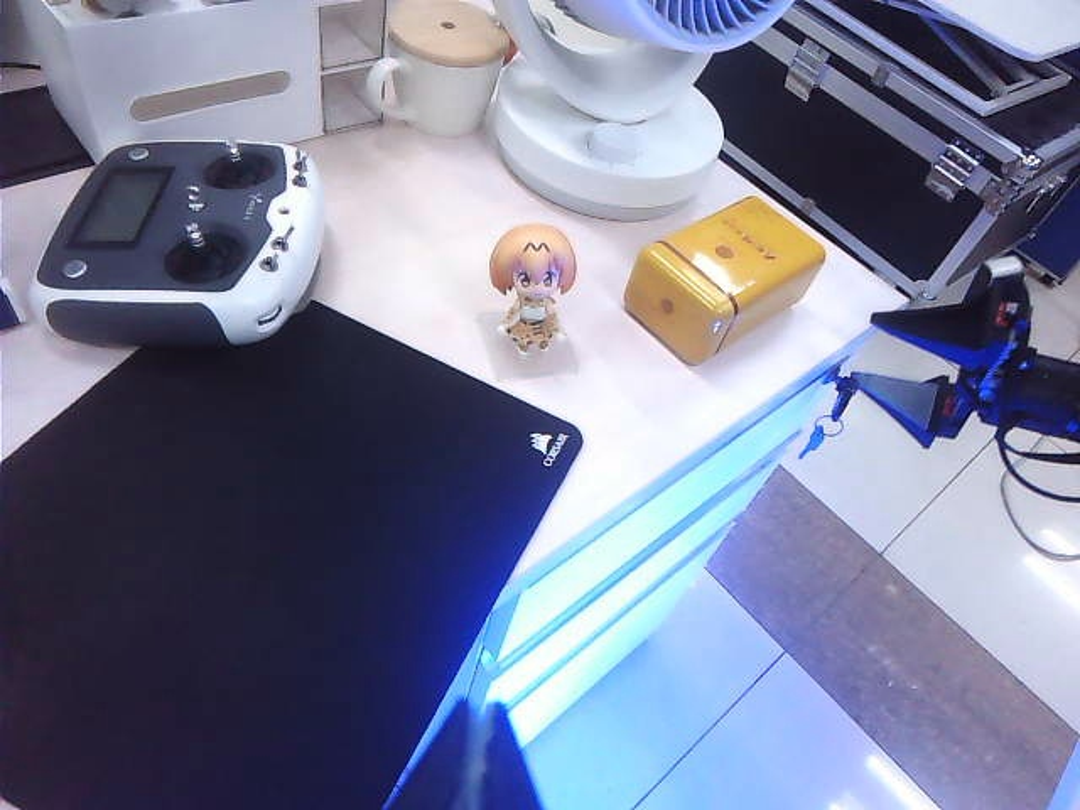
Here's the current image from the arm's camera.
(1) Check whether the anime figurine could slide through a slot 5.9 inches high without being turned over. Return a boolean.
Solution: true
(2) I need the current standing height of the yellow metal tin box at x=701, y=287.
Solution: 2.4 inches
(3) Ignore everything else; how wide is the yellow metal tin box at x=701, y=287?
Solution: 3.4 inches
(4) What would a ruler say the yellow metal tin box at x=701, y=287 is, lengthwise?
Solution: 5.7 inches
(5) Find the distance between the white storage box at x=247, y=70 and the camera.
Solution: 22.4 inches
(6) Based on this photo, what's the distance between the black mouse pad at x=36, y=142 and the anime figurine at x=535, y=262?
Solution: 16.2 inches
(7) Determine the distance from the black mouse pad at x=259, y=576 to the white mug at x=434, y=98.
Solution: 17.2 inches
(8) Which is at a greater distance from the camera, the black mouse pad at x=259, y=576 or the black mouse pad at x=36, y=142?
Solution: the black mouse pad at x=36, y=142
